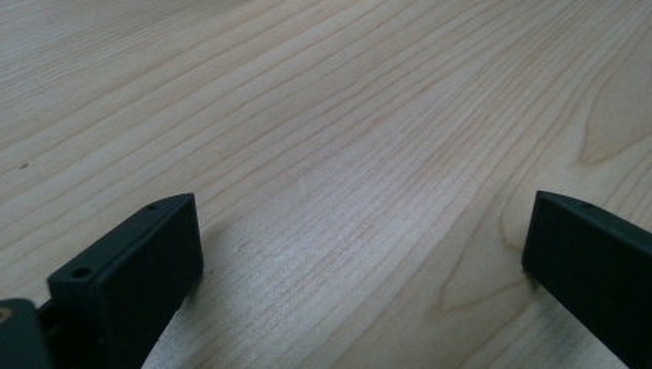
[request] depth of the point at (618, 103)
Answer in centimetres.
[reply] It's 12.3 centimetres away.
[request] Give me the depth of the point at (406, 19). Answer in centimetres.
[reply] Close to 14.3 centimetres.
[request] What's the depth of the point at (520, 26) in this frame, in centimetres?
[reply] 14.1 centimetres or so.
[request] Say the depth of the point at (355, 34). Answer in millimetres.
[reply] The point at (355, 34) sits about 138 millimetres away.
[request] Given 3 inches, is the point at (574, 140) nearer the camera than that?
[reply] No.
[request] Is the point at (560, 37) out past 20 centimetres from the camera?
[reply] No.
